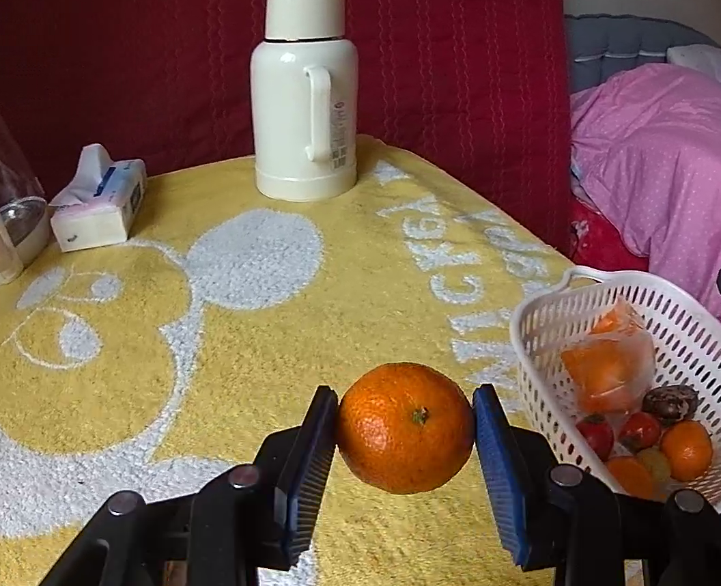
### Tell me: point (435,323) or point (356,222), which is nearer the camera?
point (435,323)

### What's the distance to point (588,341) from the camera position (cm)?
22.1

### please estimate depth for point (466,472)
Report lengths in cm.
22.2

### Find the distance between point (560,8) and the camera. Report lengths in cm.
95.6

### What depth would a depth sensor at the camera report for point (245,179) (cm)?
51.7

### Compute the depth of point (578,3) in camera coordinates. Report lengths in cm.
117.1

